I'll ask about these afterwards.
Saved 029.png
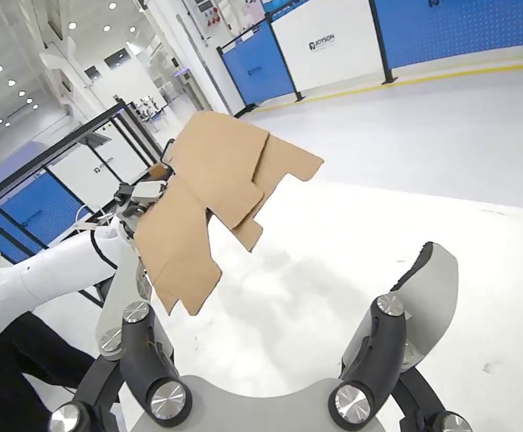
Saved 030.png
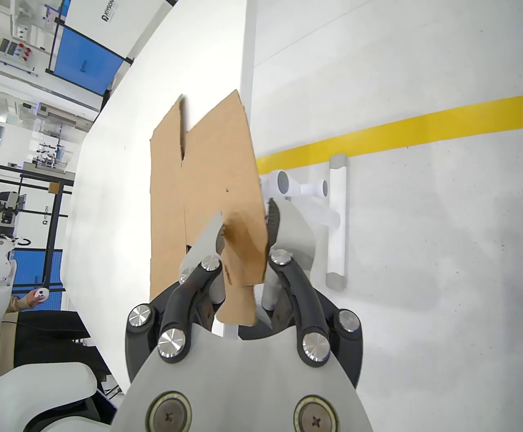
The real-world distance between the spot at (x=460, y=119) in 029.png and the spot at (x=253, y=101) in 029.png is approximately 3.4 m.
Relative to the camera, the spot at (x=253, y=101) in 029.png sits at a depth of 4.5 m.
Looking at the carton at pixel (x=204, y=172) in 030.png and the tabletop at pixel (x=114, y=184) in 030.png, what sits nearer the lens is the carton.
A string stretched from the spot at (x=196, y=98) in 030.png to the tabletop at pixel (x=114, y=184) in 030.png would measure 0.3 m.
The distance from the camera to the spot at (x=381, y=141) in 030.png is 0.7 m.
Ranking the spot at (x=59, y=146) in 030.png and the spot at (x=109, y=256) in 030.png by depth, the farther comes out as the spot at (x=59, y=146) in 030.png.
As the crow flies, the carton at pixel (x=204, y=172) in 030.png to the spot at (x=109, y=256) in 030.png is 0.3 m.
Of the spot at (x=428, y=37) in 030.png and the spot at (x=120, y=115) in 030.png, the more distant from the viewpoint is the spot at (x=428, y=37) in 030.png.
